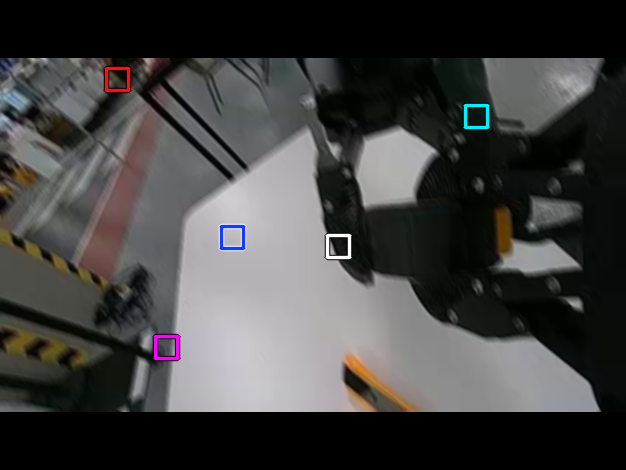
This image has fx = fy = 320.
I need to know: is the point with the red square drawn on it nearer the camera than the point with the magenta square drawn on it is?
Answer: Nope
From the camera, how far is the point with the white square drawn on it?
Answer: The camera sees the point with the white square drawn on it at a depth of 183 millimeters.
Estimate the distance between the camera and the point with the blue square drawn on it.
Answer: The photo places the point with the blue square drawn on it at a depth of 694 millimeters.
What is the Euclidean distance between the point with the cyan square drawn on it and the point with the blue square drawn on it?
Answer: The straight-line distance between the point with the cyan square drawn on it and the point with the blue square drawn on it is 565 millimeters.
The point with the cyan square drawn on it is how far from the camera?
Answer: The depth of the point with the cyan square drawn on it is 211 millimeters.
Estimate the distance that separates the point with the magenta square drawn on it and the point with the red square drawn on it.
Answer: A string stretched from the point with the magenta square drawn on it to the point with the red square drawn on it would measure 8084 millimeters.
